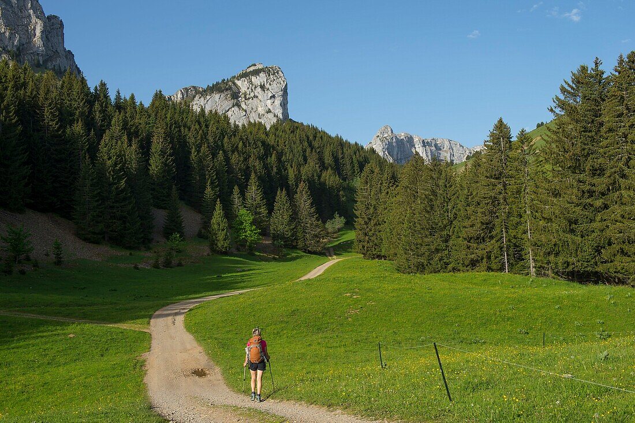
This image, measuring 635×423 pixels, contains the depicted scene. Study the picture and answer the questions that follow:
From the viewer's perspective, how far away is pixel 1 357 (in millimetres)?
21453

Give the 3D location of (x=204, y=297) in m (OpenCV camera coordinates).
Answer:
(-13.53, 10.28, 44.25)

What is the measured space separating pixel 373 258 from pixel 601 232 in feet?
154

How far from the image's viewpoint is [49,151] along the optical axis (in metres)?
78.9

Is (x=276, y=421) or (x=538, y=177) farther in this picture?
(x=538, y=177)

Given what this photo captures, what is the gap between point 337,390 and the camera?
1293cm

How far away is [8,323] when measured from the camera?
88.4 ft

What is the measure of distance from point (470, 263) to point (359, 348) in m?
30.1

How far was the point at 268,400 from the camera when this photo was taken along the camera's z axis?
14.0m

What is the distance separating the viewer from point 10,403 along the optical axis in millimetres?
16266

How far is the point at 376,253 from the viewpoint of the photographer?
77.4 m

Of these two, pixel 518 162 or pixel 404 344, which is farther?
pixel 518 162

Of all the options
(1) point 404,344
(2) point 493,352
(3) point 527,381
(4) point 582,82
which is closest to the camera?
(3) point 527,381

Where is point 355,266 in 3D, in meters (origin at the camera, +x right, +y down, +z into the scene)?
(6.46, 9.27, 62.09)

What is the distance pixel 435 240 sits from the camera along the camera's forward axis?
5166cm

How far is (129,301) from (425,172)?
4520 centimetres

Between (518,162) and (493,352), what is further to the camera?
(518,162)

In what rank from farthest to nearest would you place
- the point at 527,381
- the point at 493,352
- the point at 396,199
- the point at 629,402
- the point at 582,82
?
the point at 396,199 → the point at 582,82 → the point at 493,352 → the point at 527,381 → the point at 629,402

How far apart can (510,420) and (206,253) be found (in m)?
75.5

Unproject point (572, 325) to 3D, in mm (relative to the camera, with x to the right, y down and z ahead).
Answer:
(16339, 7256, 23609)

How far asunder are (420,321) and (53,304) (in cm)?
3331

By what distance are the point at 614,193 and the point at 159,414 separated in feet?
132

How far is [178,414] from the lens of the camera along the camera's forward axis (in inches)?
538
